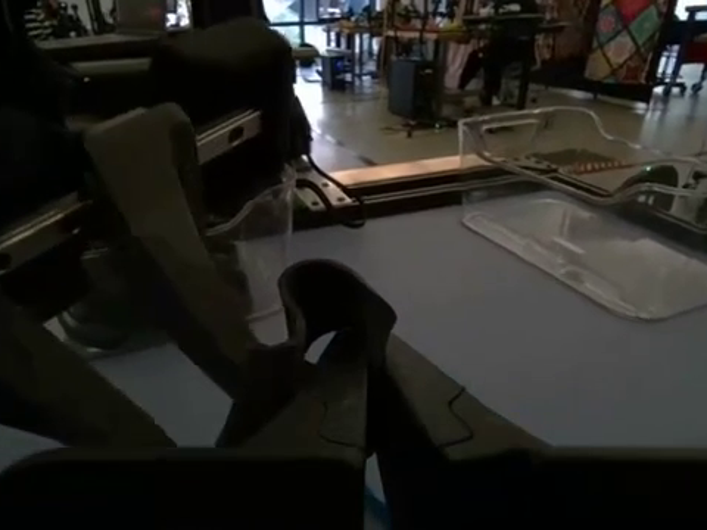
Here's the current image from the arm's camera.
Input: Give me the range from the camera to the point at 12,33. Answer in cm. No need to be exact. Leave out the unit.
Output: 11
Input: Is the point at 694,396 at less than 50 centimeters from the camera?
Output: yes
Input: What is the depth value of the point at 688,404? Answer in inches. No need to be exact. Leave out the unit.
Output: 12
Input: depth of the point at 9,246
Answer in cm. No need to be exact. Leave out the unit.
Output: 12
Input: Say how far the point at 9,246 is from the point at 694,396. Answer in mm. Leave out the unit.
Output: 357
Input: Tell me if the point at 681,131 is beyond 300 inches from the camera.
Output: no
